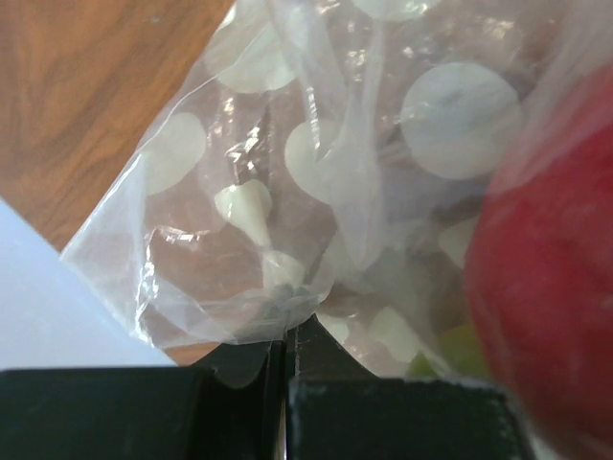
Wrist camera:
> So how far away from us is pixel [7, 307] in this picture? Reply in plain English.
By my estimate, pixel [7, 307] is 0.262 meters from the camera.
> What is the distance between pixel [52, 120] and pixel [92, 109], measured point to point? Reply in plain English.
A straight line from pixel [52, 120] to pixel [92, 109] would be 0.032 meters long.
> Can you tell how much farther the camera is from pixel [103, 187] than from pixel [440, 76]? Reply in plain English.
Behind pixel [440, 76], at a greater camera distance, sits pixel [103, 187], by 0.103 meters.
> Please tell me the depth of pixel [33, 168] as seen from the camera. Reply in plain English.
Seen from the camera, pixel [33, 168] lies at a depth of 0.204 meters.
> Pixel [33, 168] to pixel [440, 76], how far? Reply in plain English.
Pixel [440, 76] lies at a distance from pixel [33, 168] of about 0.219 meters.
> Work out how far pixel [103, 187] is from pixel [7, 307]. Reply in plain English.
Measured point to point, pixel [103, 187] and pixel [7, 307] are 0.155 meters apart.
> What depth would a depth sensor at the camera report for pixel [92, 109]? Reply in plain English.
The depth of pixel [92, 109] is 0.154 meters.
